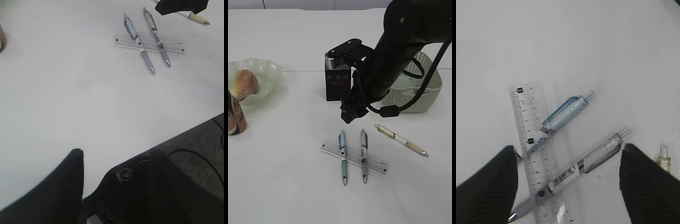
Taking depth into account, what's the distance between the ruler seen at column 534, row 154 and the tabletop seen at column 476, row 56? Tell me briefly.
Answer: That's roughly 0.117 meters.
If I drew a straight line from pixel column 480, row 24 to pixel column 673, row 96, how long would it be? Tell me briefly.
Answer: roughly 0.210 meters
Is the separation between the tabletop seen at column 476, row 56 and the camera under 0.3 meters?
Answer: yes
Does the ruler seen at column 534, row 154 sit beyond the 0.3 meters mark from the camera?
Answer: no
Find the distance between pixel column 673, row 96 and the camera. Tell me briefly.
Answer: That's 0.228 meters.
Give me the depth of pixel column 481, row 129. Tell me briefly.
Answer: Roughly 0.234 meters.
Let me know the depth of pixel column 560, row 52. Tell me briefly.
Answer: Approximately 0.232 meters.
